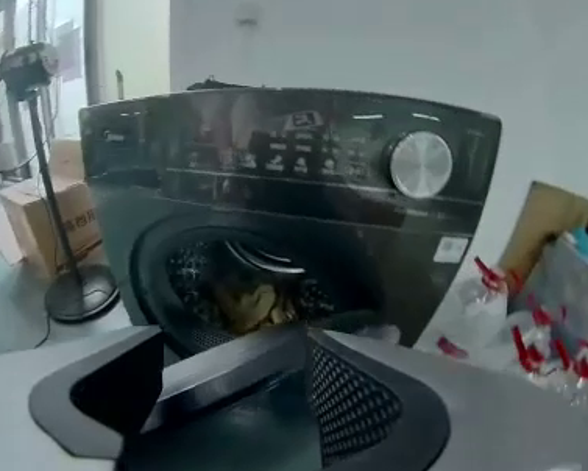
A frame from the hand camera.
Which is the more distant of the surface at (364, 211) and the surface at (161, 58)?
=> the surface at (161, 58)
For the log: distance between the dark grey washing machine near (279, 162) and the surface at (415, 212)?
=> about 15.4 centimetres
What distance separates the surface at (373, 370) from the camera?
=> about 7.8 centimetres
